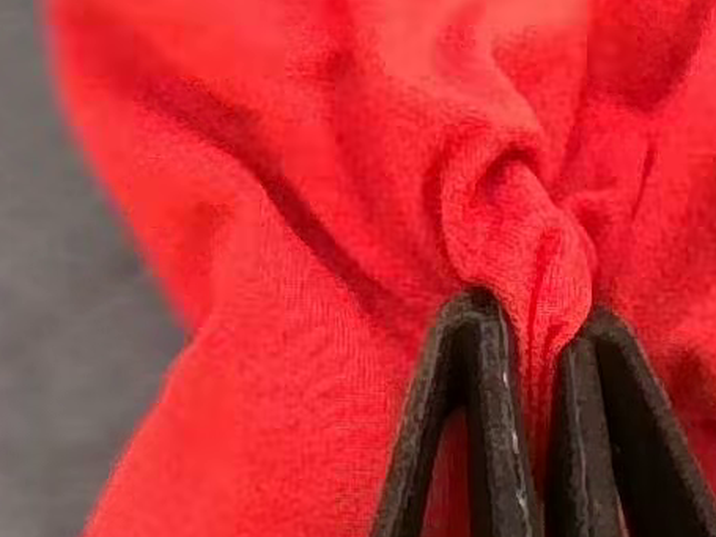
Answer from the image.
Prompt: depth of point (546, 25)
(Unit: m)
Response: Close to 0.132 meters.

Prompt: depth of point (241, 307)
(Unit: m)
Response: Close to 0.130 meters.

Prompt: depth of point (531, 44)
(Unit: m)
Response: Close to 0.131 meters.

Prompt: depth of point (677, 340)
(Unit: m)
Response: Close to 0.124 meters.

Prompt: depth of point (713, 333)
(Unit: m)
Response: Close to 0.122 meters.

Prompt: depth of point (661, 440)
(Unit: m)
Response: Close to 0.098 meters.

